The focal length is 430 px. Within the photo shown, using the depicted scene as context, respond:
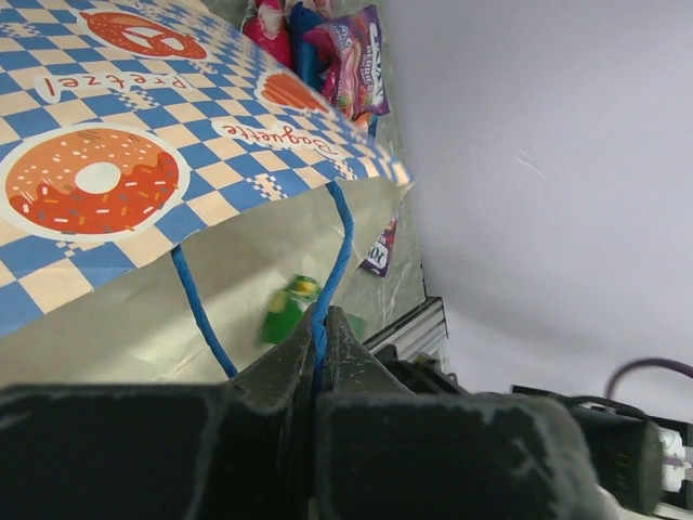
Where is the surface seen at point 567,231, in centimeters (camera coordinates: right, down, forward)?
(36.7, -5.2, 69.5)

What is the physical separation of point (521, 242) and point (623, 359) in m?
0.255

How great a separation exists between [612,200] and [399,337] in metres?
0.405

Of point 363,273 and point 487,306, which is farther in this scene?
point 487,306

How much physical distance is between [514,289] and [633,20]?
0.441 m

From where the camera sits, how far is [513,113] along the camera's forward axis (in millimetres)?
693

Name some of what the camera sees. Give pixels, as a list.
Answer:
- thin blue cord handle [345,247]

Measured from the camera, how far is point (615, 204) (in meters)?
0.642

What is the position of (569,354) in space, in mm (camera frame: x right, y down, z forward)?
(401, 165, 756)

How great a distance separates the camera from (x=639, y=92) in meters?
0.585

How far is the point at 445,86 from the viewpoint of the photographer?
747 millimetres

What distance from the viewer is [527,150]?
2.280 ft

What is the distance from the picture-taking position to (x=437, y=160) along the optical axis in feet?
2.618

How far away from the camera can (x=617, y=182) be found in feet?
2.072

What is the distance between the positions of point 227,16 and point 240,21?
0.018 metres

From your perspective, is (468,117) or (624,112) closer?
(624,112)

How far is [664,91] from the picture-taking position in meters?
0.568

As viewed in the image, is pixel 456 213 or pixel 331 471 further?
pixel 456 213
